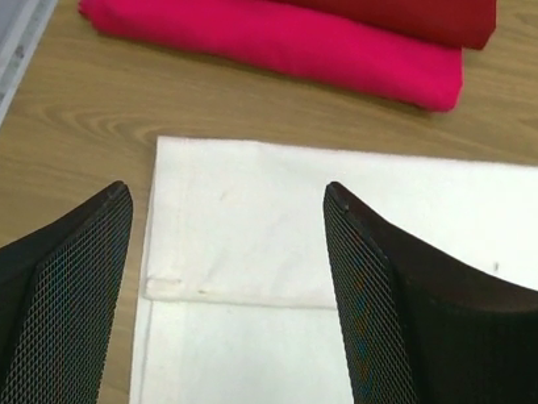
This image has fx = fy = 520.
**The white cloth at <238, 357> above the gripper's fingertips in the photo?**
no

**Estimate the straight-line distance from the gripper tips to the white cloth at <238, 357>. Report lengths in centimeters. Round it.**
about 19 cm

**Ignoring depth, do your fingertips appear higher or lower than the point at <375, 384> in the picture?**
higher

